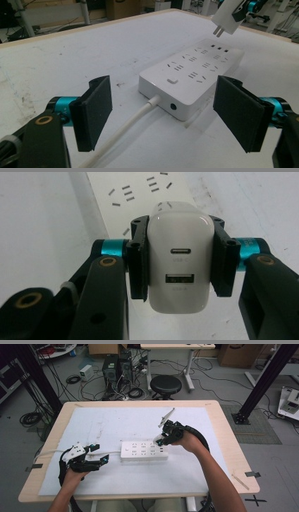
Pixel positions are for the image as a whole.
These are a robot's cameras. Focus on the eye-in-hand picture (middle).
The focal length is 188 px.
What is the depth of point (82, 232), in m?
0.198
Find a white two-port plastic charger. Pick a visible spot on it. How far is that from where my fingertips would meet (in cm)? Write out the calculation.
Where the fingertips would meet: at (175, 256), depth ≈ 11.2 cm
White two-port plastic charger: at (176, 255), depth ≈ 9.5 cm
Forward = object depth - fingertip depth = 9.5 - 11.2 = -1.7 cm
Right of the fingertips ≈ -0.1 cm
Down from the fingertips ≈ -0.2 cm
Distance = sqrt(forward^2 + right^2 + down^2) = sqrt((-1.7)^2 + (-0.1)^2 + (-0.2)^2) = 1.7 cm
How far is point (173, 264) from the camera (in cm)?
9.6
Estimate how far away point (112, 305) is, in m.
0.055
